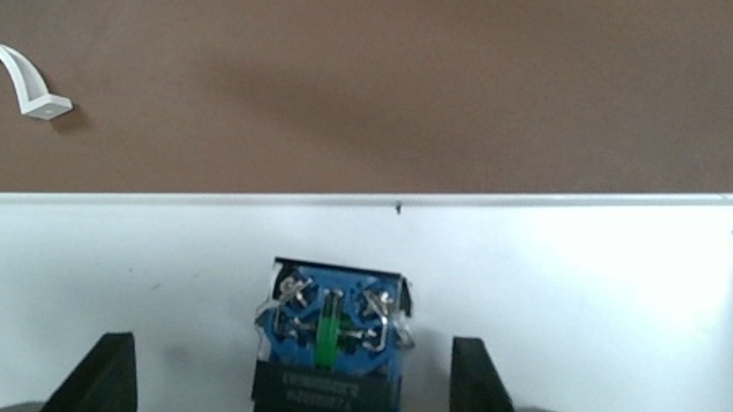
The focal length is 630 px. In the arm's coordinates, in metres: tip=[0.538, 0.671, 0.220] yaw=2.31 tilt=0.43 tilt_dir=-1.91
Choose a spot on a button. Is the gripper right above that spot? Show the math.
Button: at (289, 367)
Where the gripper would land: (298, 357)
Gap right in the picture ≈ 0.000 m
Gap up in the picture ≈ -0.001 m
Picture right, in the arm's axes = (cos(yaw), sin(yaw)) = (cos(2.31), sin(2.31)) = (-0.674, 0.739)
Picture up, in the arm's axes = (-sin(yaw), cos(yaw)) = (-0.739, -0.674)
Move = gap right × picture right + gap up × picture up = 0.000 × (-0.674, 0.739) + (-0.001) × (-0.739, -0.674) = (0.001, 0.001) m
New position = tip + move = (0.538, 0.671) + (0.001, 0.001) = (0.539, 0.672) m
Length of the move = √(0.001² + 0.001²) = 0.001 m
Lined up (within 0.02 m)? 0.001 < 0.02, so yes
